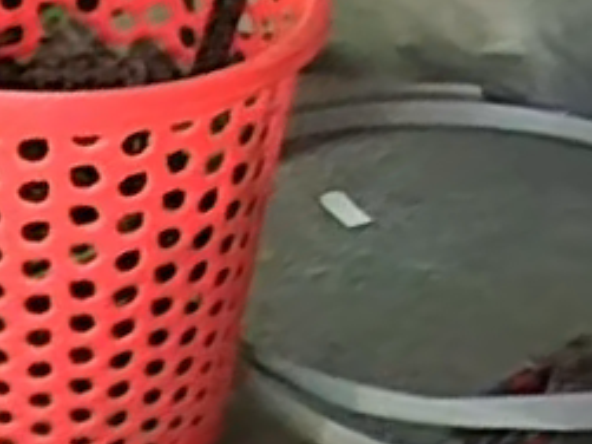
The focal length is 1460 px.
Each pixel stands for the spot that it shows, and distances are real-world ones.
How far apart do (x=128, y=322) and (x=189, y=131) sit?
0.095 meters

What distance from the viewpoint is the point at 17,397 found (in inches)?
25.31

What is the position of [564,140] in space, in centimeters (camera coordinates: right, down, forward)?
(19.6, -5.9, 105.3)

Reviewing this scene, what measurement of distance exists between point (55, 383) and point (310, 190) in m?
0.375

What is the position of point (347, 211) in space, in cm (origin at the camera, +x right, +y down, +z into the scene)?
(3.5, -0.7, 97.6)

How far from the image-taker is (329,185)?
100.5 centimetres

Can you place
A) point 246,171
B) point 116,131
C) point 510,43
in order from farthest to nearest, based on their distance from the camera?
point 510,43 > point 246,171 > point 116,131

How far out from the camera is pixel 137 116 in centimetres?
57.4

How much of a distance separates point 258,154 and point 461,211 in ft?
1.160

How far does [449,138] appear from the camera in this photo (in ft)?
3.469

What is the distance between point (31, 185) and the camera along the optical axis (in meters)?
0.578

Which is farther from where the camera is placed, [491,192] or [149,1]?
[491,192]

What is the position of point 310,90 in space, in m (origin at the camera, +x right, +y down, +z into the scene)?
(0.011, -0.104, 1.157)

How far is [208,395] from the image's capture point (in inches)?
27.91

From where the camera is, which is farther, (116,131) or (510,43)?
(510,43)

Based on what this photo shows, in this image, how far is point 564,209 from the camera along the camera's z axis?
979 mm

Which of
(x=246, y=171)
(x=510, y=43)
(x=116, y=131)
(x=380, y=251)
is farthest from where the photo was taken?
(x=510, y=43)

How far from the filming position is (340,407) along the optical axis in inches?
30.12

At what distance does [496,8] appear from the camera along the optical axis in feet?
3.510

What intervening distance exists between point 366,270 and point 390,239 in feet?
0.133

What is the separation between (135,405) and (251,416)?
120 millimetres

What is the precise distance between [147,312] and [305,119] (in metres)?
0.503

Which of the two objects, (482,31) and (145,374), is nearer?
(145,374)
